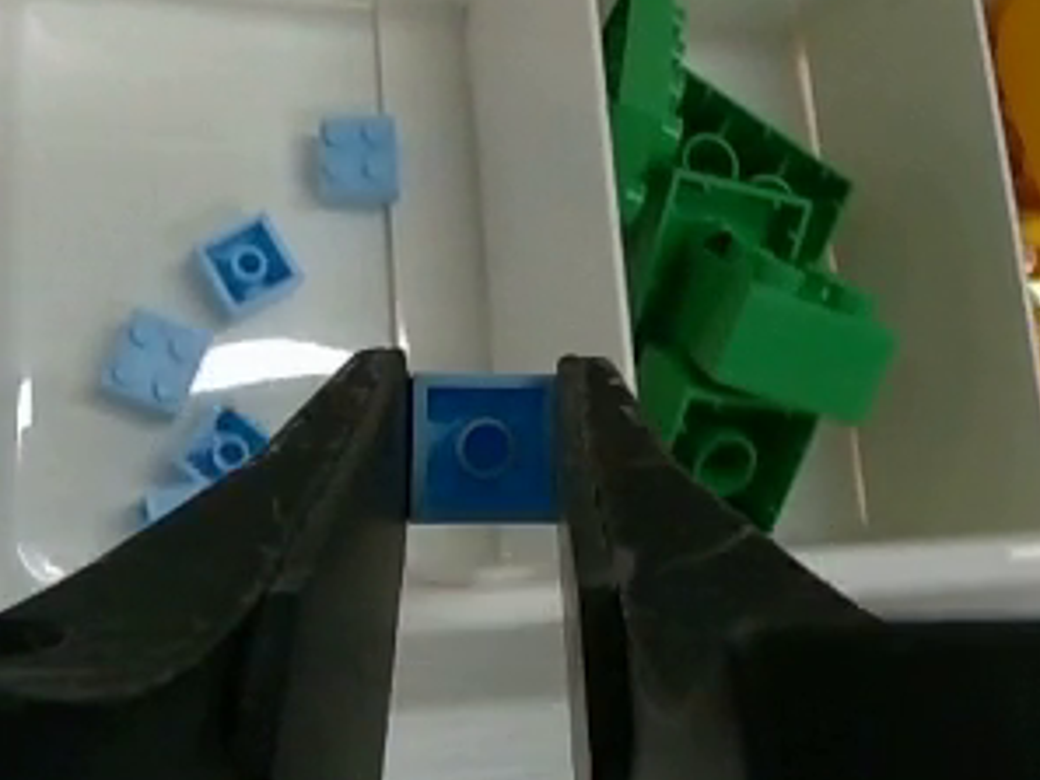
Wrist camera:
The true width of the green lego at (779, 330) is 1 inch.
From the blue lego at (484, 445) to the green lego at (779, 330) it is 4 inches.
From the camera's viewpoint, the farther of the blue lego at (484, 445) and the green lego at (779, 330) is the green lego.
